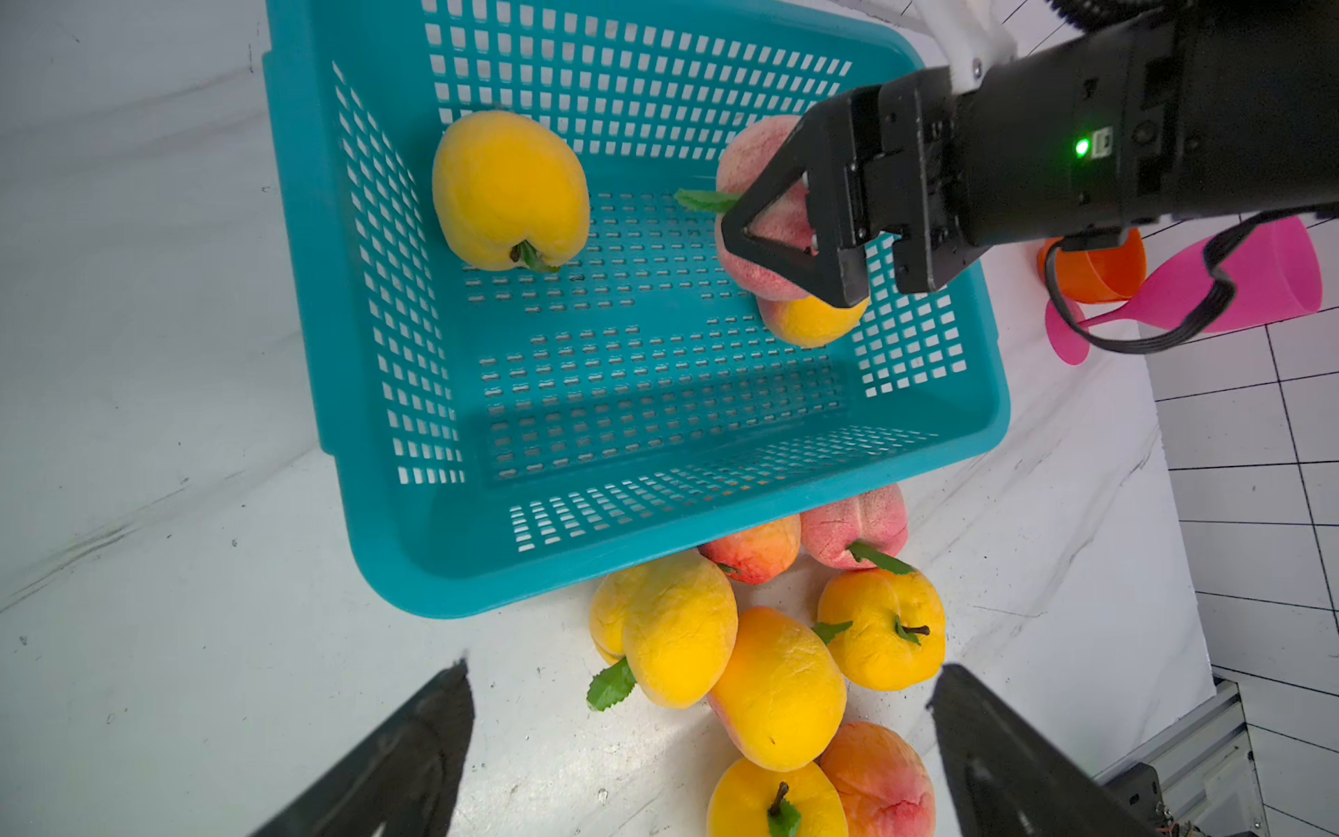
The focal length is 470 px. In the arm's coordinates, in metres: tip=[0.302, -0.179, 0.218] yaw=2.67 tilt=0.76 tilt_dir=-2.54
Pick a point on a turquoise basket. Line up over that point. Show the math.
Turquoise basket: at (376, 506)
Spot straight below the gripper: (546, 573)
Gap right in the picture ≈ -0.073 m
Gap up in the picture ≈ 0.035 m
Picture right, in the arm's axes = (cos(yaw), sin(yaw)) = (cos(2.67), sin(2.67)) = (-0.891, 0.454)
Picture up, in the arm's axes = (-sin(yaw), cos(yaw)) = (-0.454, -0.891)
Move = gap right * picture right + gap up * picture up = -0.073 * (-0.891, 0.454) + 0.035 * (-0.454, -0.891) = (0.049, -0.064) m
New position = tip + move = (0.302, -0.179) + (0.049, -0.064) = (0.351, -0.243) m
Length of the move = sqrt(0.049^2 + (-0.064)^2) = 0.081 m
Already lined up (within 0.02 m)? 0.081 >= 0.02, so no
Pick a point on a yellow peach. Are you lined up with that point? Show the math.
Yellow peach: at (810, 321)
Spot straight below the gripper: (546, 573)
Gap right in the picture ≈ 0.148 m
Gap up in the picture ≈ 0.144 m
Picture right, in the arm's axes = (cos(yaw), sin(yaw)) = (cos(2.67), sin(2.67)) = (-0.891, 0.454)
Picture up, in the arm's axes = (-sin(yaw), cos(yaw)) = (-0.454, -0.891)
Move = gap right * picture right + gap up * picture up = 0.148 * (-0.891, 0.454) + 0.144 * (-0.454, -0.891) = (-0.197, -0.061) m
New position = tip + move = (0.302, -0.179) + (-0.197, -0.061) = (0.105, -0.240) m
Length of the move = sqrt((-0.197)^2 + (-0.061)^2) = 0.206 m
Lined up (within 0.02 m)? 0.206 >= 0.02, so no
